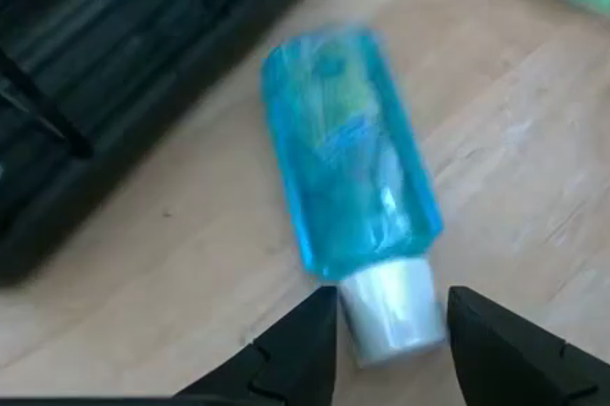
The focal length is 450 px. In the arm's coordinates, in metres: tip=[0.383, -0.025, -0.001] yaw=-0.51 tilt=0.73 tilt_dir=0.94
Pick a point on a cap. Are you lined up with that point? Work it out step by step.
Cap: at (393, 309)
Spot straight below the gripper: (390, 301)
Offset right in the image ≈ -0.001 m
Offset up in the image ≈ -0.003 m
Image right, in the arm's axes = (cos(yaw), sin(yaw)) = (cos(-0.51), sin(-0.51)) = (0.873, -0.488)
Image up, in the arm's axes = (-sin(yaw), cos(yaw)) = (0.488, 0.873)
Move = offset right * image right + offset up * image up = -0.001 * (0.873, -0.488) + (-0.003) * (0.488, 0.873) = (-0.002, -0.002) m
Target = tip + move = (0.383, -0.025) + (-0.002, -0.002) = (0.381, -0.027) m
Distance to move = sqrt((-0.002)^2 + (-0.002)^2) = 0.003 m
Lined up (within 0.02 m)? 0.003 < 0.02, so yes
